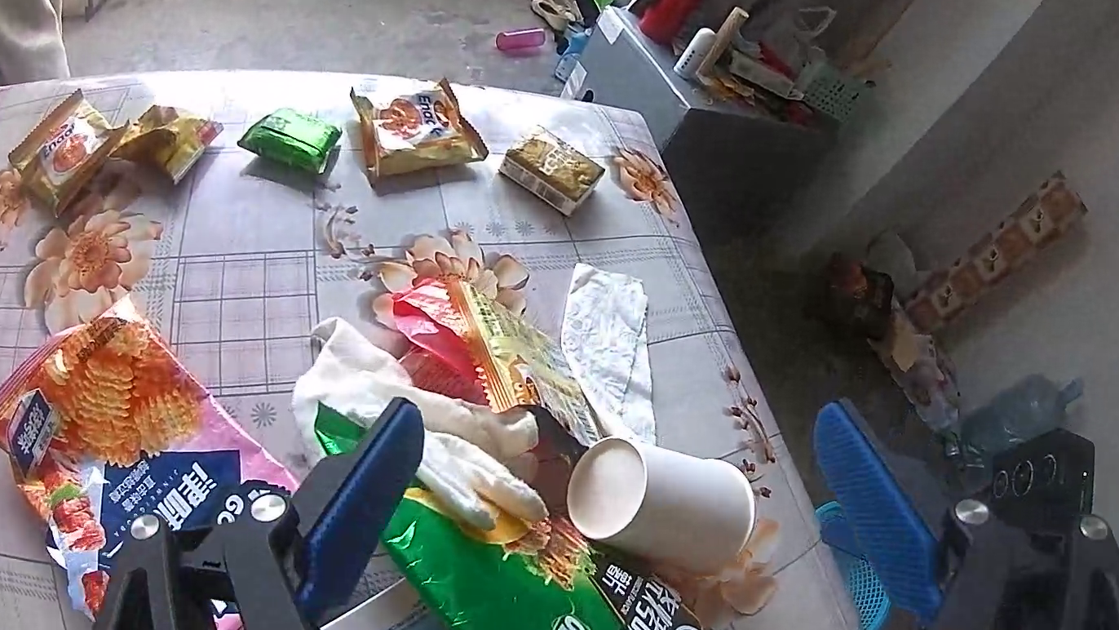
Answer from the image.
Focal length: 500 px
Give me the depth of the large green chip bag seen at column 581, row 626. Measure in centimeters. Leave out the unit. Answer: 14.6
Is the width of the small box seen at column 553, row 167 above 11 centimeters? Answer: nope
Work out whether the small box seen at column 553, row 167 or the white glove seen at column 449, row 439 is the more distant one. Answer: small box
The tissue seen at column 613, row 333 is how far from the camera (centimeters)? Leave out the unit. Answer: 37.0
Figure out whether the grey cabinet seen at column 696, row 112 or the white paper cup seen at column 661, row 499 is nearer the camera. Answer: white paper cup
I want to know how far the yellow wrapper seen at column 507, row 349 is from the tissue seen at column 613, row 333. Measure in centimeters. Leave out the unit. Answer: 14.7
